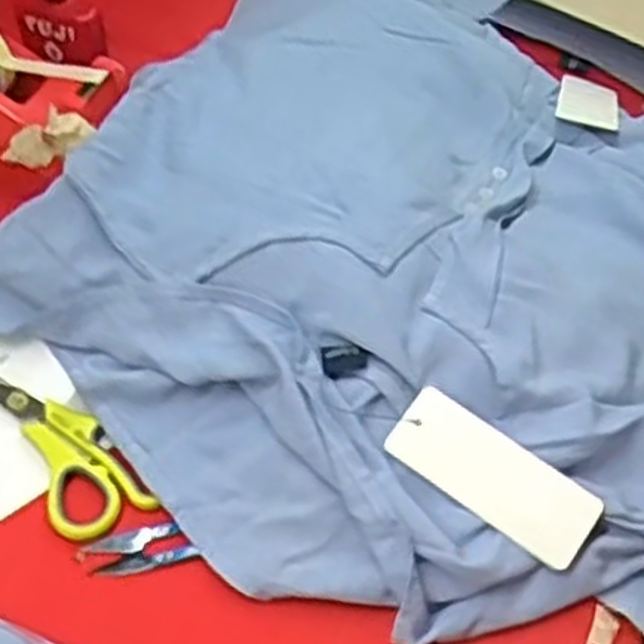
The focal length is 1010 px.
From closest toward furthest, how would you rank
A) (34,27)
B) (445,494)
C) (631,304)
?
(445,494)
(631,304)
(34,27)

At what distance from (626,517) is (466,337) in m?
0.137

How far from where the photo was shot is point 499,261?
0.605 metres

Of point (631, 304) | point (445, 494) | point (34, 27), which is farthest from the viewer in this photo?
point (34, 27)

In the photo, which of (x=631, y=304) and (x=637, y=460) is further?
(x=631, y=304)

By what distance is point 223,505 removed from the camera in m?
0.580

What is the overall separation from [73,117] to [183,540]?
0.270 metres

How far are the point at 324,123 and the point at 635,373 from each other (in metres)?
0.253

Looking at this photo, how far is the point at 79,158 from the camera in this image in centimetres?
63.7

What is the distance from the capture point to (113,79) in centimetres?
66.7

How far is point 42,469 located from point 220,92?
0.866 ft

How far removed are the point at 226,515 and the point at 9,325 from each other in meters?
0.186

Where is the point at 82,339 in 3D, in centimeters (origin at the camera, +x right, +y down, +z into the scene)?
(-14.4, 1.0, 63.1)

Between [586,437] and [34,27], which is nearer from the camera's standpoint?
[586,437]

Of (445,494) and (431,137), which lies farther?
(431,137)

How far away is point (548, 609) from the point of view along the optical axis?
0.545m

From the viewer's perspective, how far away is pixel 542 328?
1.965 feet

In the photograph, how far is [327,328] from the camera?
59.0cm

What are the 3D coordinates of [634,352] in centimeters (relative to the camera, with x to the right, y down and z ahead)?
(19.3, 1.9, 60.9)

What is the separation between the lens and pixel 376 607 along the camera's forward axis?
1.792 ft

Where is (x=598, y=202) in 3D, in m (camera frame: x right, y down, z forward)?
(0.191, -0.082, 0.681)

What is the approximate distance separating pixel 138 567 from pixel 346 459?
127 mm

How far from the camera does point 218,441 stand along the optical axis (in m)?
0.594
